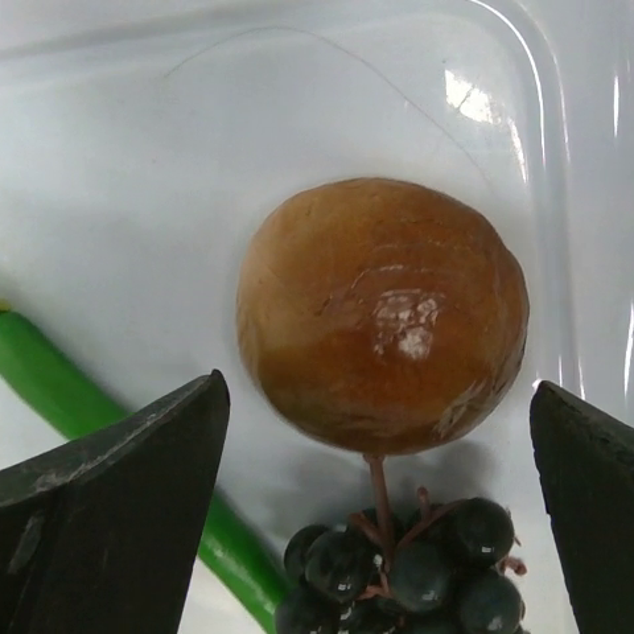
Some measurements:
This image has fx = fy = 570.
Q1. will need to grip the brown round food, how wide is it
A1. 7.1 centimeters

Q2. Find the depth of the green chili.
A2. 15.4 centimeters

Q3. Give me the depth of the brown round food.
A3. 12.5 centimeters

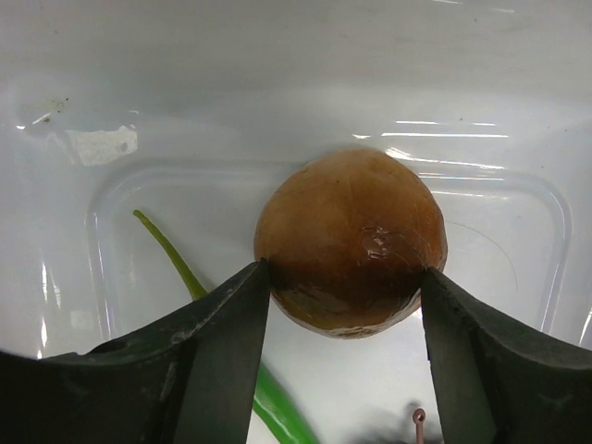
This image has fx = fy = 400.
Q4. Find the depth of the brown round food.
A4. 13.3 centimeters

